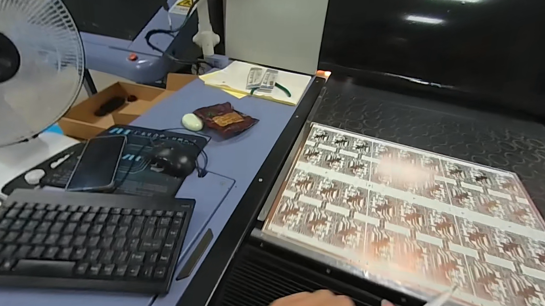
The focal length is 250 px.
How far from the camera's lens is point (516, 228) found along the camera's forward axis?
46.7 cm

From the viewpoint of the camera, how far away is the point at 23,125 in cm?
80.8

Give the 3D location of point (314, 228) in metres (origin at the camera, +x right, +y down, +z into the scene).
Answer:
(0.073, 0.131, 0.430)

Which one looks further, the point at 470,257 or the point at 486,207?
the point at 486,207

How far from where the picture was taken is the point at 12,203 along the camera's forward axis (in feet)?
1.291

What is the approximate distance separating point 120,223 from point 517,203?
751 millimetres

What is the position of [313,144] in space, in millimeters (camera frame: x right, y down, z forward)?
(100, -20, 617)

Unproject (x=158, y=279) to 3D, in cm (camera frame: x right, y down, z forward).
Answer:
(-15.0, 16.6, 32.8)

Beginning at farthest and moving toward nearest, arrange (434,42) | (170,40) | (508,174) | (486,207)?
(170,40) > (434,42) > (508,174) > (486,207)

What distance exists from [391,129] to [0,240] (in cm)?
82.1

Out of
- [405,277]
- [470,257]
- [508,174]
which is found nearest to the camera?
[405,277]

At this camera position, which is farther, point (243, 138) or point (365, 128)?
point (365, 128)

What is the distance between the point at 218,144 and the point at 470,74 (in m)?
1.190

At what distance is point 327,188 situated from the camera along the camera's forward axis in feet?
1.668

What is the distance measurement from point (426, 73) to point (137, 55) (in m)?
1.578

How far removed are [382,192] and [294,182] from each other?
0.597ft

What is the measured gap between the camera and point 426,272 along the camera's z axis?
0.384m

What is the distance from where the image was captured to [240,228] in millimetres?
419

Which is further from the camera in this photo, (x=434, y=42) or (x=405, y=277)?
(x=434, y=42)

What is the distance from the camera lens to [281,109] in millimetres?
749

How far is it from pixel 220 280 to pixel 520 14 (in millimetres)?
1354

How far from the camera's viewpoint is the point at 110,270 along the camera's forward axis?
0.331 metres

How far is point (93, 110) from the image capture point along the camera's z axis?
46.57 inches
